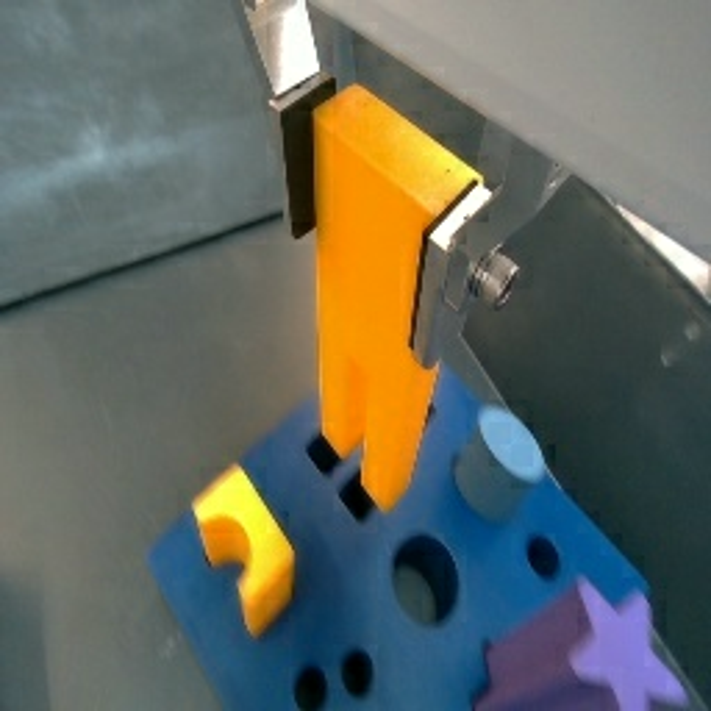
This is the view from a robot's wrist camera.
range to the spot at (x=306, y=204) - 0.153 m.
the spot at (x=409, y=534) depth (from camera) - 0.280 m.
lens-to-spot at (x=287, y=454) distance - 0.296 m.
